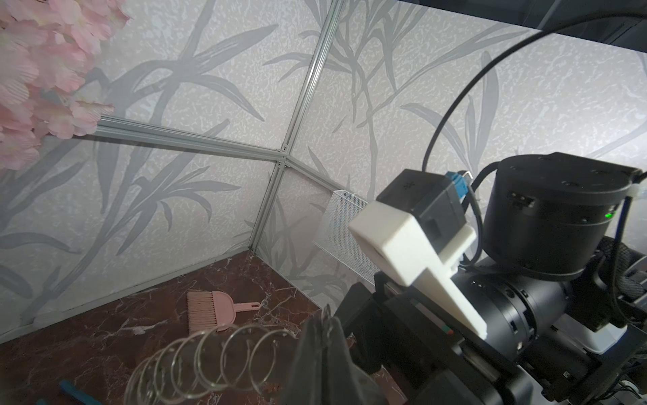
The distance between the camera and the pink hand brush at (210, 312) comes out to 60.0cm.
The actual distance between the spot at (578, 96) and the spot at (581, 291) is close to 64.7cm.
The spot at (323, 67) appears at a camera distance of 81.5cm.
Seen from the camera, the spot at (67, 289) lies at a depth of 47.7cm.
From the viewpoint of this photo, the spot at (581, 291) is 16.1cm away.
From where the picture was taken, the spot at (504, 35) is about 59.1cm away.
